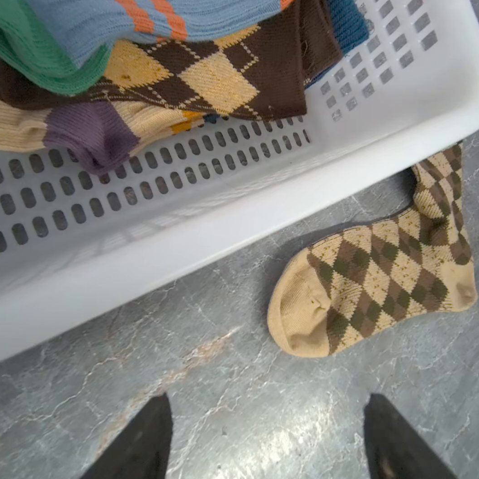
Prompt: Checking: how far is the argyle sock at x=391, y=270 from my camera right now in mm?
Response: 234

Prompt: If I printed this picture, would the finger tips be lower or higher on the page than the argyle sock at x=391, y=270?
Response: lower

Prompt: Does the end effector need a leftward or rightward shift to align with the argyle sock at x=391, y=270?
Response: right

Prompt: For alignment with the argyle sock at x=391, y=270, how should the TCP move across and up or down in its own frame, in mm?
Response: right by 100, then down by 36

